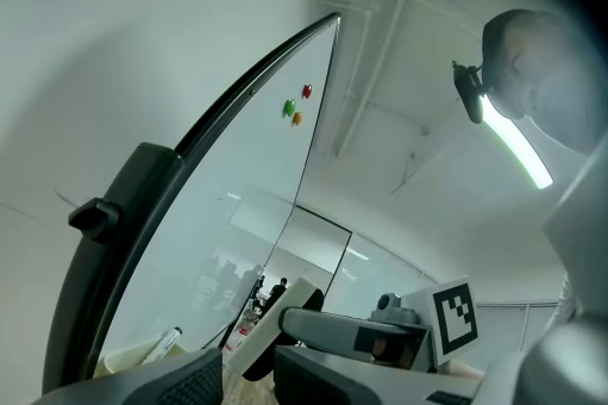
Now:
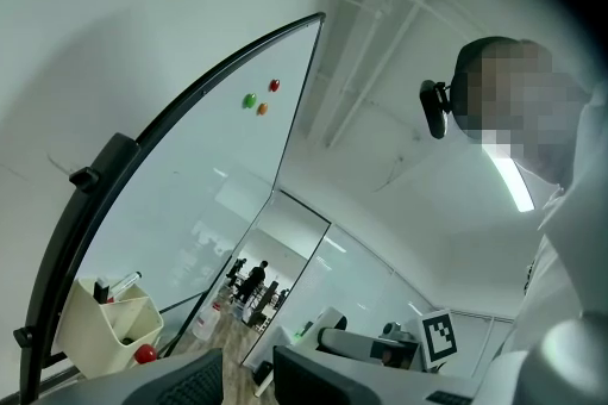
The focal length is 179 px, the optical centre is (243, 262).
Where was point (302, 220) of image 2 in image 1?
[323, 233]
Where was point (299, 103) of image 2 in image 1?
[320, 110]
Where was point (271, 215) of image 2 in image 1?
[290, 231]
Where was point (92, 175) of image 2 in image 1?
[107, 212]
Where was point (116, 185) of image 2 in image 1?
[148, 225]
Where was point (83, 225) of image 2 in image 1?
[102, 295]
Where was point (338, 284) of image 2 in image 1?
[367, 294]
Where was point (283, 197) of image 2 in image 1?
[300, 211]
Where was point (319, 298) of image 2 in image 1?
[349, 312]
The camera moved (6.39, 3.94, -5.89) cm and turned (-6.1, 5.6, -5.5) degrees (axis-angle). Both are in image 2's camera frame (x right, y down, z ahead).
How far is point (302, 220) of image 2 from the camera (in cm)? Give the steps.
Same point in image 1: (323, 233)
Lens distortion: small
With the camera's turn undone = (323, 233) rotated by (6.1, -5.6, 5.5) degrees = (307, 221)
Shift in x = 307 − 302 = 5 px, too small to triangulate
Depth by eye ≈ 262.2 cm
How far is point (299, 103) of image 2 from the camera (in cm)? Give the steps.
Same point in image 1: (320, 110)
Lens distortion: too large to triangulate
Depth by eye ≈ 52.0 cm
